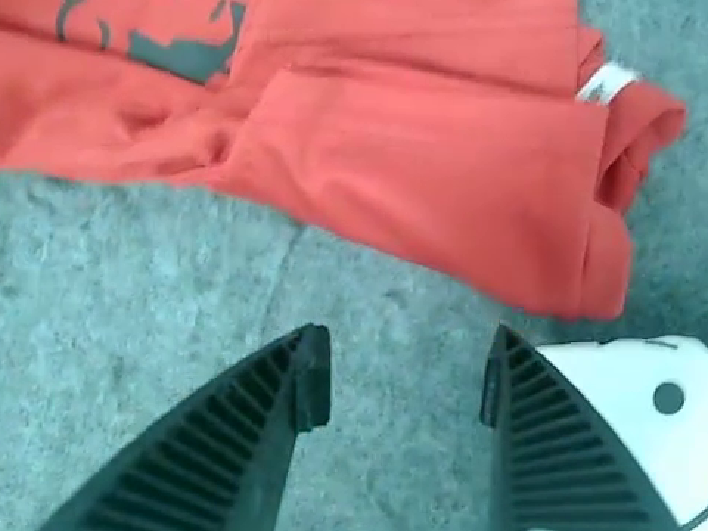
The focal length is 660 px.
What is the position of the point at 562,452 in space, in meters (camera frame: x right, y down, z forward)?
(0.030, 0.026, 0.095)

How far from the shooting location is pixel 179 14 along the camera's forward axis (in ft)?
0.701

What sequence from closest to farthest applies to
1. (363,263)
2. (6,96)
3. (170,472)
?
(170,472) < (6,96) < (363,263)

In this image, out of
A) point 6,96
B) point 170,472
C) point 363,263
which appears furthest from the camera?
point 363,263

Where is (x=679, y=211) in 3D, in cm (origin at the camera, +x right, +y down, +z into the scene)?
(12.4, -2.0, 25.0)

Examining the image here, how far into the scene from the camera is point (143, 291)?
0.765ft

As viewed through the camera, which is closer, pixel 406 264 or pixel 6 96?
pixel 6 96

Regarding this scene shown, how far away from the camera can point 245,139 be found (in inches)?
8.34

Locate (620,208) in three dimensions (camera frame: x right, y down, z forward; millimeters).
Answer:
(96, -20, 237)

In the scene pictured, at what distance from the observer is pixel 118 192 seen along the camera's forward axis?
0.228 meters

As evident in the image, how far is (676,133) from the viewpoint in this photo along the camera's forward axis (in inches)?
9.22

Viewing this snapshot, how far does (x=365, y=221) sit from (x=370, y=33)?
6.2cm

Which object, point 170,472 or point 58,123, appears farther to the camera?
point 58,123

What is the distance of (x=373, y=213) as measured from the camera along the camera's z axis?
218 mm

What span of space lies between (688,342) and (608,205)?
55 mm

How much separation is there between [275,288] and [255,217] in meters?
0.026

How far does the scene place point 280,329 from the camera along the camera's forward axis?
24.0 centimetres

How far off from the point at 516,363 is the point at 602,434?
2.6 centimetres

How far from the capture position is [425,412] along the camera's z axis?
0.819 feet

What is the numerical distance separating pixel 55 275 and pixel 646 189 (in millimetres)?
214

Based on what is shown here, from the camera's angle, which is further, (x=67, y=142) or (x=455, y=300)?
(x=455, y=300)

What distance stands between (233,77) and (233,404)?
139 millimetres

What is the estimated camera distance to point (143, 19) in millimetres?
213
